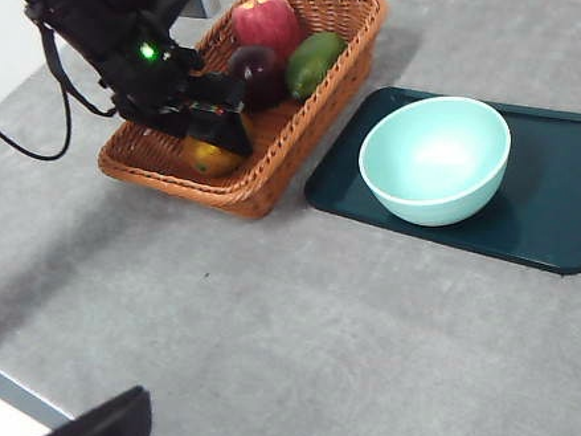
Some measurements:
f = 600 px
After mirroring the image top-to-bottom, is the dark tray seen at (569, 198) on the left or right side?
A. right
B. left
A
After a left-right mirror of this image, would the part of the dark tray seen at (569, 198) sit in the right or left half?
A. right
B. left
B
